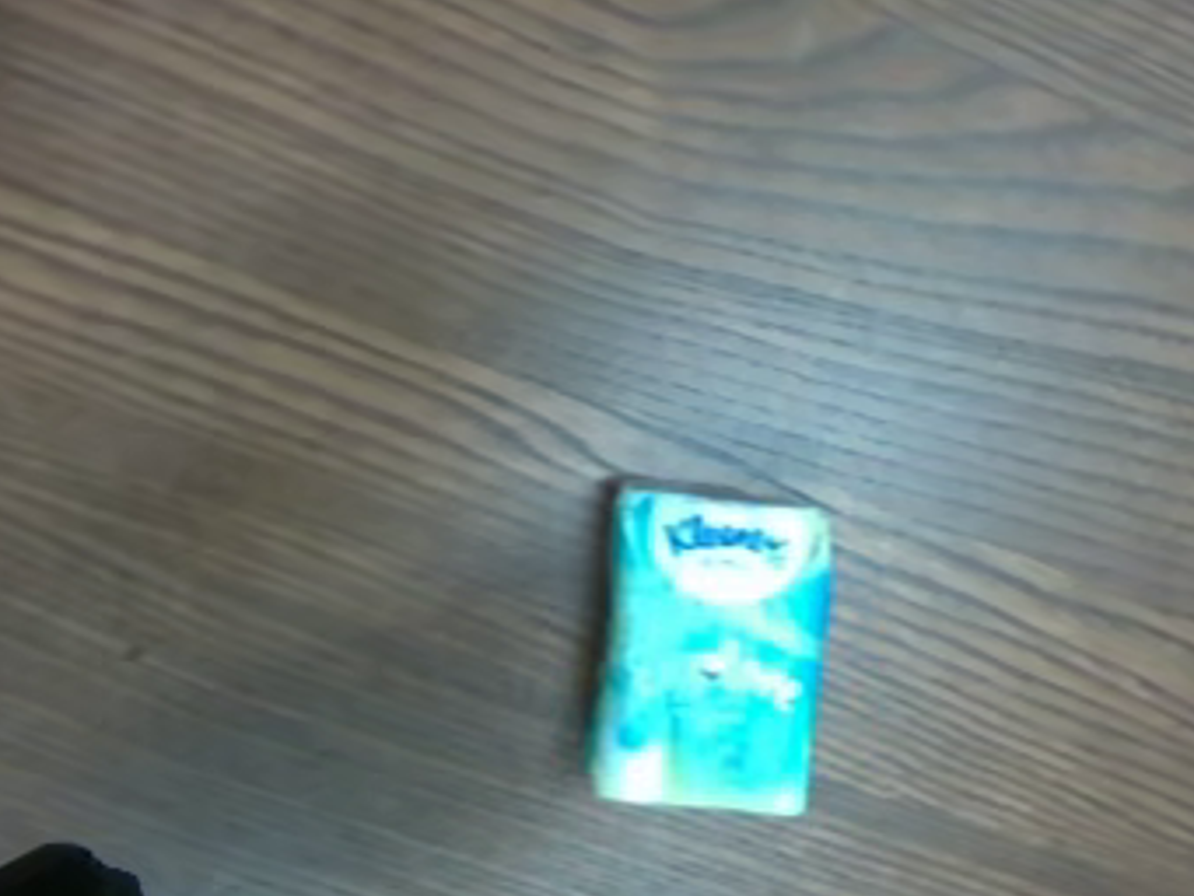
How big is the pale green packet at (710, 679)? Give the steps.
Physical size ≈ 7.3 cm
Opposite edges: (700, 805), (726, 498)
Apparent size = √((726 − 700)² + (805 − 498)²) = 308 px
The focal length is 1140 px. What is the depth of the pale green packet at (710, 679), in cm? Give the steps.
Distance from the camera = focal length × physical size ÷ apparent size = 1140 × 7.3 ÷ 308 = 27.0 cm
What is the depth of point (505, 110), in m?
0.284
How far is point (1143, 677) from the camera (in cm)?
31.3
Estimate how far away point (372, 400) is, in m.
0.283
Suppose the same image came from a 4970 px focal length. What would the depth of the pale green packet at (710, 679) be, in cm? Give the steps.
Distance from the camera = focal length × physical size ÷ apparent size = 4970 × 7.3 ÷ 308 = 117.8 cm
